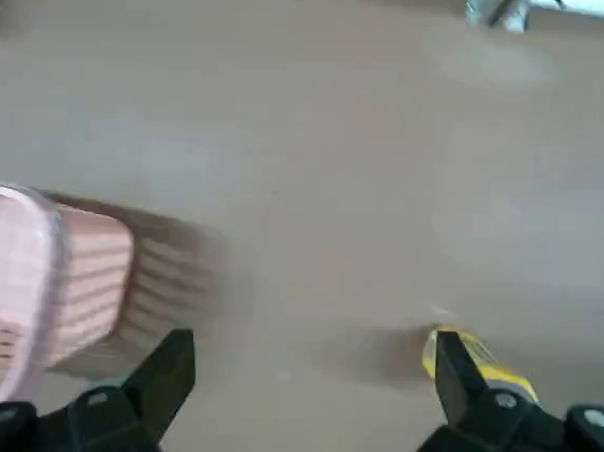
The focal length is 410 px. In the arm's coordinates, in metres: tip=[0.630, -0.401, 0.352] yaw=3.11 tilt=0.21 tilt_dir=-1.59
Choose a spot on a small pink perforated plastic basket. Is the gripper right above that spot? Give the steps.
Small pink perforated plastic basket: at (65, 256)
Where the gripper would land: (338, 268)
Gap right in the picture ≈ -0.223 m
Gap up in the picture ≈ 0.021 m
Picture right, in the arm's axes = (cos(yaw), sin(yaw)) = (cos(3.11), sin(3.11)) = (-1.000, 0.032)
Picture up, in the arm's axes = (-sin(yaw), cos(yaw)) = (-0.032, -1.000)
Move = gap right * picture right + gap up * picture up = -0.223 * (-1.000, 0.032) + 0.021 * (-0.032, -1.000) = (0.222, -0.028) m
Goal = tip + move = (0.630, -0.401) + (0.222, -0.028) = (0.852, -0.429) m
Length of the move = sqrt(0.222^2 + (-0.028)^2) = 0.224 m
Lined up (within 0.02 m)? 0.224 >= 0.02, so no
